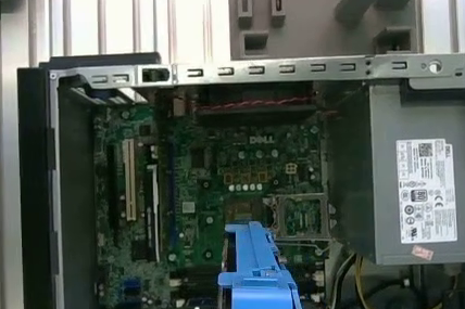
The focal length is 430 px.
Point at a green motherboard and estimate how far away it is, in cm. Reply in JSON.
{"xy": [178, 177], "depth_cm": 46.4}
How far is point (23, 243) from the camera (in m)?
0.31
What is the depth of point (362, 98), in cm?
33.9
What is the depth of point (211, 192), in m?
0.46
